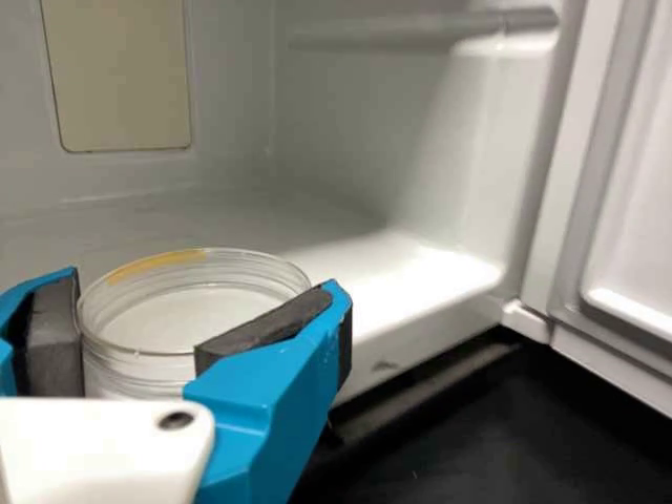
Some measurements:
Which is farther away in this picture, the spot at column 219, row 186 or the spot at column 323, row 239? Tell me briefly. the spot at column 219, row 186
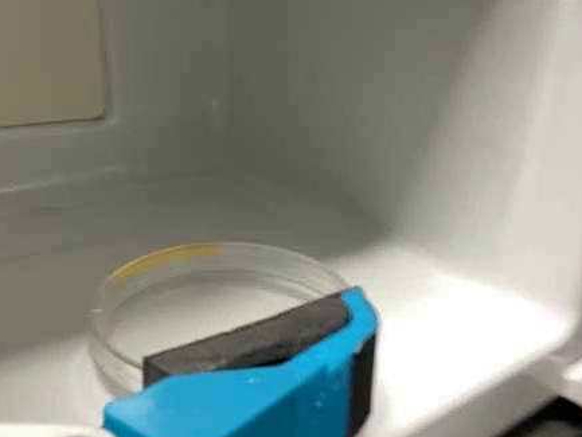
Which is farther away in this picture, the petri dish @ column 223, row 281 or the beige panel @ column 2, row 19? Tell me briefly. the beige panel
